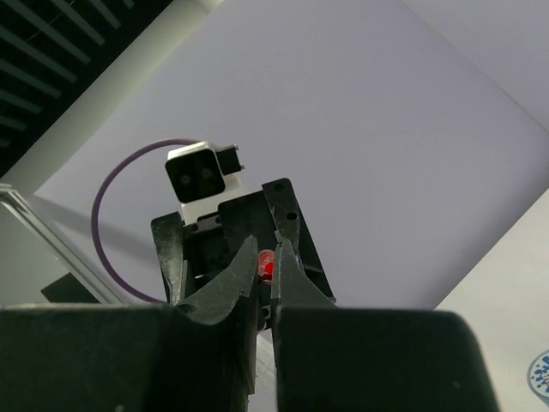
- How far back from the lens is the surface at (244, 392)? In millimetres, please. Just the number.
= 76
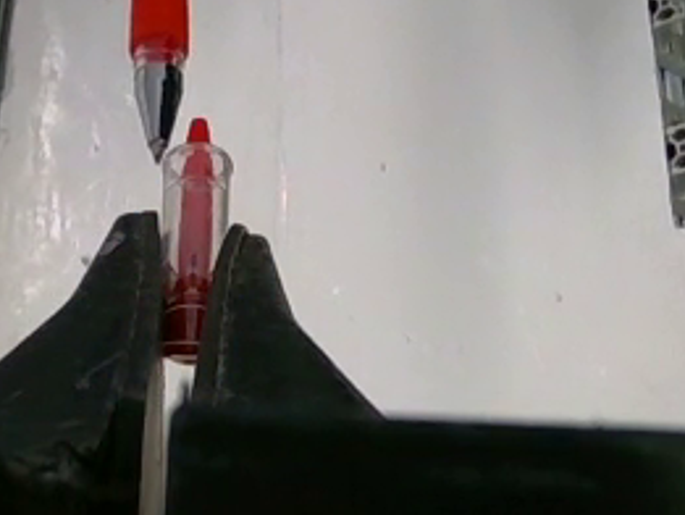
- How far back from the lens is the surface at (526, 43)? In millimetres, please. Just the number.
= 674
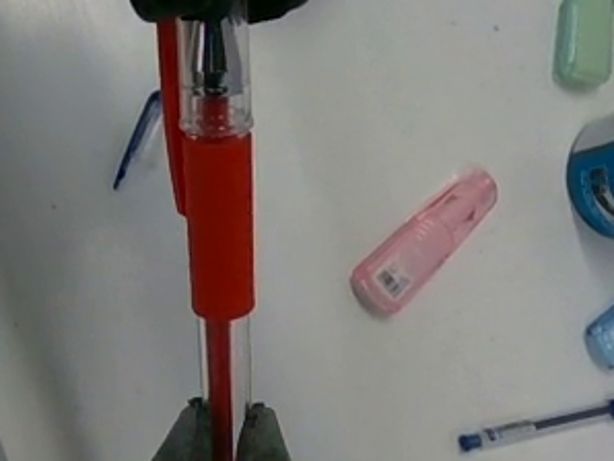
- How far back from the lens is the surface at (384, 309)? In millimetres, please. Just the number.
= 369
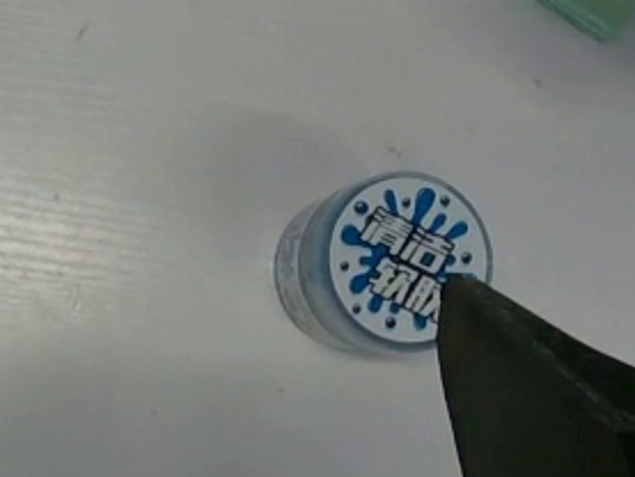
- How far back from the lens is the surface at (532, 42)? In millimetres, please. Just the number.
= 419
